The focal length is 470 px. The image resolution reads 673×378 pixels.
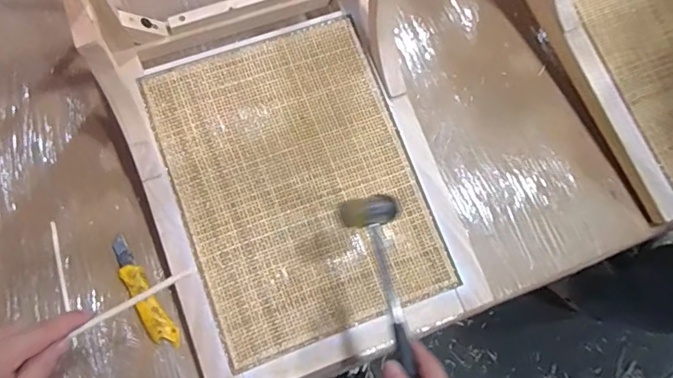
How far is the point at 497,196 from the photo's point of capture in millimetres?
805

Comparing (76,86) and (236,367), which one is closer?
(236,367)

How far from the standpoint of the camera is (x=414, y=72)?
828mm

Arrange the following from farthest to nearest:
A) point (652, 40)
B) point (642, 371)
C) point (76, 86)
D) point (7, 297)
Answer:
point (642, 371)
point (652, 40)
point (76, 86)
point (7, 297)

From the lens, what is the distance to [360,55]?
750mm

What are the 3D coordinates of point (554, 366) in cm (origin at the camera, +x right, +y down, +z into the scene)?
(61.3, 50.8, 148.5)

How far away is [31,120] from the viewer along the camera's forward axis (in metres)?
0.712

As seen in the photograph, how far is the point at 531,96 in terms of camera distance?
0.854m

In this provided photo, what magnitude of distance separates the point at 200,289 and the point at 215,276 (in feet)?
0.088

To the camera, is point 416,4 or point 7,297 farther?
point 416,4

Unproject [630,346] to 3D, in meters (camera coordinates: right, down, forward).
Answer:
(0.833, 0.450, 1.518)

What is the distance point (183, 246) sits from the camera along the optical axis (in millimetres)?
659

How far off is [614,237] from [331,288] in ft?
1.494

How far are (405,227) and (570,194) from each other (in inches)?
11.34

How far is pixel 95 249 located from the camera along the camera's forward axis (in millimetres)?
675

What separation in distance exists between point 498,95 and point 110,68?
62.9 centimetres

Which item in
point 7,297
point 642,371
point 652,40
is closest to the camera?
point 7,297

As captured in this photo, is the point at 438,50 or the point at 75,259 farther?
the point at 438,50

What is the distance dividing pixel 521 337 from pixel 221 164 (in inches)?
46.12

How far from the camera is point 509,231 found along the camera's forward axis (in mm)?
798

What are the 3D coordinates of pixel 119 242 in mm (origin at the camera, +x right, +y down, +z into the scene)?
(-327, 81, 678)

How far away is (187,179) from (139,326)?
0.222 meters

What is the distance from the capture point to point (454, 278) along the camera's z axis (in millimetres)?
733
